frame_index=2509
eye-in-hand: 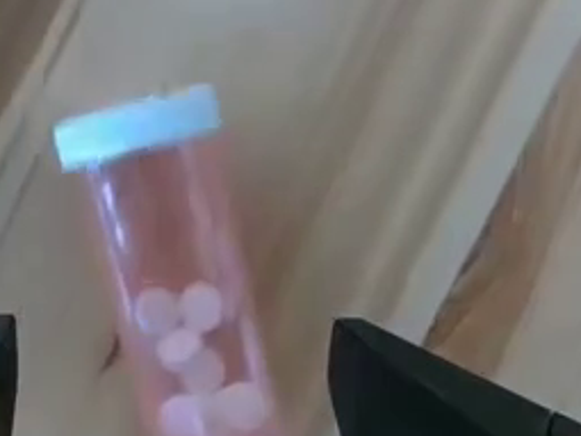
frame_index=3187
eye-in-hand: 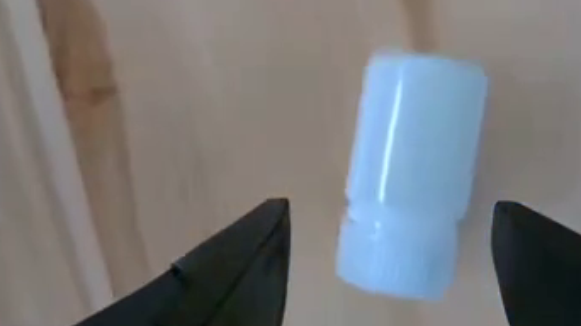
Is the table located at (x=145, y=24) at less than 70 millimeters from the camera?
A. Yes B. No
B. No
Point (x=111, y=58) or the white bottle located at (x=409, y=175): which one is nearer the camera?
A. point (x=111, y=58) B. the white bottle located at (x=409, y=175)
B. the white bottle located at (x=409, y=175)
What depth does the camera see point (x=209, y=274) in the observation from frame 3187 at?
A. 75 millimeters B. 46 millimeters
A. 75 millimeters
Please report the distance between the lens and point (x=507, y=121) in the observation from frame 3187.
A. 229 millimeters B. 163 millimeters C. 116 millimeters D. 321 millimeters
B. 163 millimeters
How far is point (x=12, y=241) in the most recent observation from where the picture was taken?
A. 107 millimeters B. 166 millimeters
B. 166 millimeters
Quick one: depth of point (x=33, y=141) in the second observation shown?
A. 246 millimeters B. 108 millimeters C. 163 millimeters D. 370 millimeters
C. 163 millimeters
